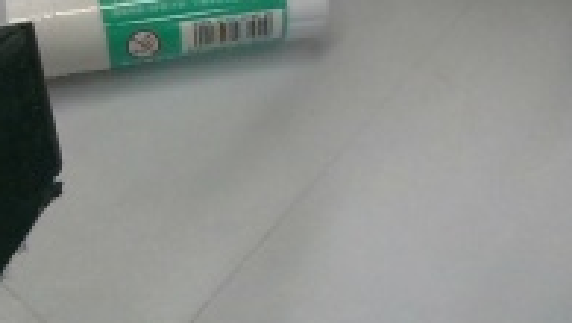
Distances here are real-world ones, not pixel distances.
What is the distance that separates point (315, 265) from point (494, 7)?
5.12 inches

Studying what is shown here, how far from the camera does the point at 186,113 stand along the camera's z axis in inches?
8.06

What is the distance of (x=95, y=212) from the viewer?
18.7cm

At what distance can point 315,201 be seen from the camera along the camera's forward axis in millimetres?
199

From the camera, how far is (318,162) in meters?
0.204

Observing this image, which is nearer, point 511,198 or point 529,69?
point 511,198

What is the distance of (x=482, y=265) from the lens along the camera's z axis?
0.652 ft

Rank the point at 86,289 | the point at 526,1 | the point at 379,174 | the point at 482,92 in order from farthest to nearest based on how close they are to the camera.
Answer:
the point at 526,1
the point at 482,92
the point at 379,174
the point at 86,289

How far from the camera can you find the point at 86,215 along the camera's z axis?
18.6 cm

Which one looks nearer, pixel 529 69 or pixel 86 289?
pixel 86 289

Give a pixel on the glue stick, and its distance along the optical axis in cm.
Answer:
(171, 19), 19.1 cm

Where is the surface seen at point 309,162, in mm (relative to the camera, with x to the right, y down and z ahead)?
(8, 0, 204)

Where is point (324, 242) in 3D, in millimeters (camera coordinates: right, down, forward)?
(12, 24, 194)

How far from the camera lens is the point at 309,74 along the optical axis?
0.715 ft

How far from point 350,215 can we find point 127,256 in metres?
0.067

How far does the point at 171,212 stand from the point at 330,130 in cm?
5.7

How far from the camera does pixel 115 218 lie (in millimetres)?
187

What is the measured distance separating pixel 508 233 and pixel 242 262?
87 mm
